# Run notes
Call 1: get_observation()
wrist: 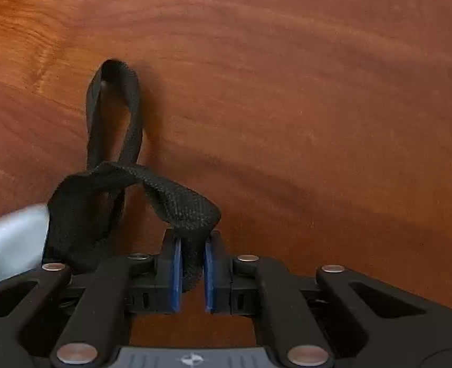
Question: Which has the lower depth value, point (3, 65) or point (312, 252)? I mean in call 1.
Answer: Point (312, 252).

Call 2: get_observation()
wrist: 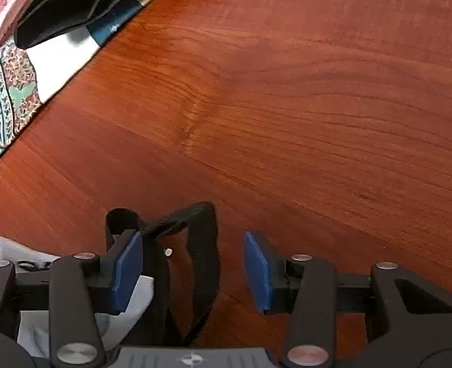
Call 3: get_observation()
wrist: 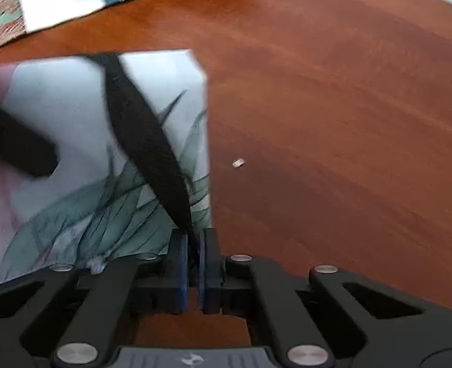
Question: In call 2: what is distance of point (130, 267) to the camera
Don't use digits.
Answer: One hundred ten millimetres.

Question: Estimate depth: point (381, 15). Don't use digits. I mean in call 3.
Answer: Three hundred eighty-two millimetres.

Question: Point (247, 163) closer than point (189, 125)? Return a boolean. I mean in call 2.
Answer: True

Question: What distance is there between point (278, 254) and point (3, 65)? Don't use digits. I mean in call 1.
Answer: Two hundred fifty-five millimetres.

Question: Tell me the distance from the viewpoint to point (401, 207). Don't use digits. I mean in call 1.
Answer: One hundred eighty-one millimetres.

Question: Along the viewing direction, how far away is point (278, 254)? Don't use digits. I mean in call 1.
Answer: One hundred ninety-one millimetres.

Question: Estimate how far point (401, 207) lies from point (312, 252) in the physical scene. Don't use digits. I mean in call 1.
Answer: Fifty millimetres.

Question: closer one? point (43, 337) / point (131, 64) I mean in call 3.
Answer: Point (43, 337).

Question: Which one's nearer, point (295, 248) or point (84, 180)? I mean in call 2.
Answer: Point (295, 248).

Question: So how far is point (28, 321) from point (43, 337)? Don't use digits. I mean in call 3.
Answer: Four millimetres.

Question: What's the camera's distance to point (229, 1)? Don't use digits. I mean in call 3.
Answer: Three hundred ninety-four millimetres.

